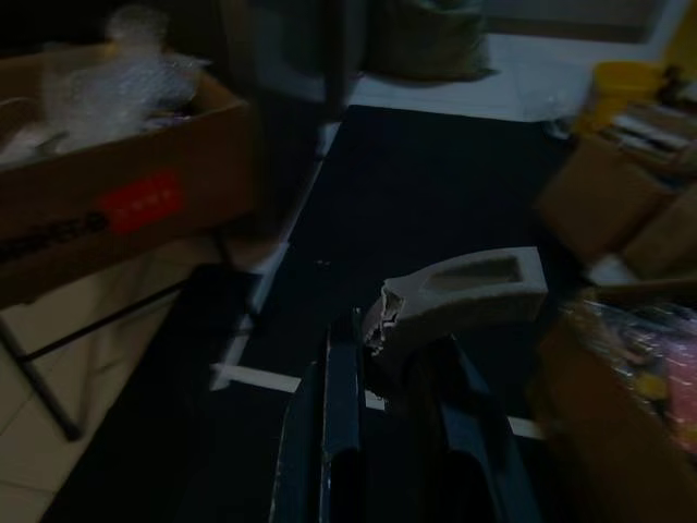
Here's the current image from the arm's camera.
the spot at (667, 140) camera depth: 905 millimetres
sensor-to-spot at (130, 368) distance: 904 millimetres
measured depth of the spot at (626, 230): 926 millimetres
direct distance the spot at (640, 364)–the spot at (215, 119): 604 millimetres
real distance the spot at (130, 368) to the spot at (88, 453): 170 millimetres
